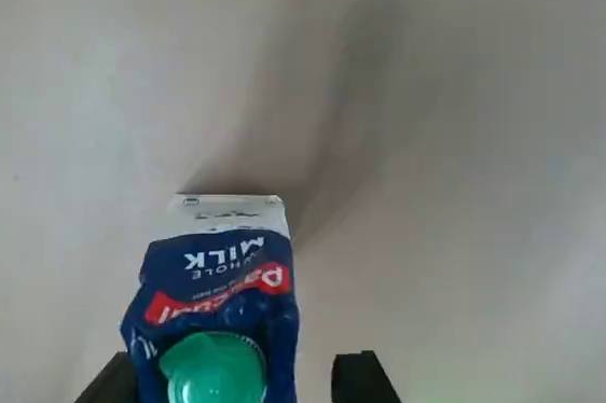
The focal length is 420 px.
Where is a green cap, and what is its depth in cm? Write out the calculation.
Position in the image: (214, 370)
Opposite edges: (168, 383), (264, 383)
Size in pixels = 264 - 168 = 96 px
Real size ≈ 3.0 cm
Depth = focal length * real size / size in pixels = 420 * 3.0 / 96 = 13.1 cm
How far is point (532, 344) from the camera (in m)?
0.38
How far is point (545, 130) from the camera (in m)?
0.31
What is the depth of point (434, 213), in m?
0.33
